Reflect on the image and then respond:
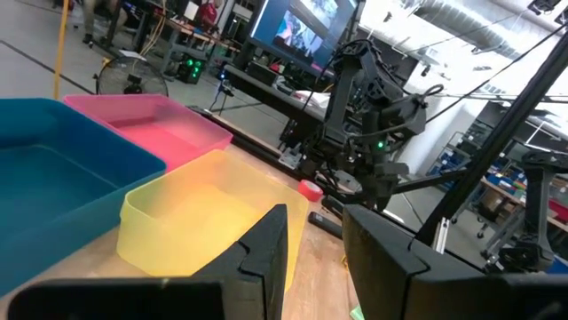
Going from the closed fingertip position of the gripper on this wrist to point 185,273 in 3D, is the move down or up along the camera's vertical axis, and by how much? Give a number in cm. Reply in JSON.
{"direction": "down", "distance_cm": 8.9}

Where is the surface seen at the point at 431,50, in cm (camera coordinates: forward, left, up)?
(440.9, -225.0, 174.4)

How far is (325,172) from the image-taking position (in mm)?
819

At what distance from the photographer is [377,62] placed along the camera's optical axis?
66.6 centimetres

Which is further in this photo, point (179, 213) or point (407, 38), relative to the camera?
point (407, 38)

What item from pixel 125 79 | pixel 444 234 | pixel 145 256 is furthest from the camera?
pixel 125 79

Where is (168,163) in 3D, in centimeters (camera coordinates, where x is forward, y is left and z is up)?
(50.6, 20.8, 0.0)

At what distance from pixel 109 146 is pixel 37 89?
2.700 metres

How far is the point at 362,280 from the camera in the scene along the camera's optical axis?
0.278 ft

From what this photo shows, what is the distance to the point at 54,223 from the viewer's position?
0.220m

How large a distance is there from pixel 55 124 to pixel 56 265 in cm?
21.4

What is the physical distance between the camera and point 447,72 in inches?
173.72

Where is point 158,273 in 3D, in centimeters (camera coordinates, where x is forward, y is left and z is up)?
(28.8, 12.9, -11.1)

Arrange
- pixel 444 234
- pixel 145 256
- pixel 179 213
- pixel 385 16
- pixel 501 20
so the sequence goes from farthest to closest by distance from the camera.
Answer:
pixel 385 16, pixel 501 20, pixel 444 234, pixel 179 213, pixel 145 256

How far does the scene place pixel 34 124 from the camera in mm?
362

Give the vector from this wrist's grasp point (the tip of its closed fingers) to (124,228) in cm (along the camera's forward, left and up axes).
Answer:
(16.9, 16.8, -4.5)

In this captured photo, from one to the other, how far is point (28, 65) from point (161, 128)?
2.995 m

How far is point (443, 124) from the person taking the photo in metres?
4.719

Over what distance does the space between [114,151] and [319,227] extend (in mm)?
383

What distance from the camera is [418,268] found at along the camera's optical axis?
0.060m

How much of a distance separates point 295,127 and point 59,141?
747 mm

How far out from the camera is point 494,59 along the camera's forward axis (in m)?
4.090

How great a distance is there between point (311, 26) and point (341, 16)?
0.919 ft

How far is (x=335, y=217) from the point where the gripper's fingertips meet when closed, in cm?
56.7

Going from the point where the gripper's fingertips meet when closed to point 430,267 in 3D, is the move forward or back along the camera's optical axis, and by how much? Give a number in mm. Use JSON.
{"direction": "back", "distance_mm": 50}

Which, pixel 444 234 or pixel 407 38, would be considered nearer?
pixel 444 234
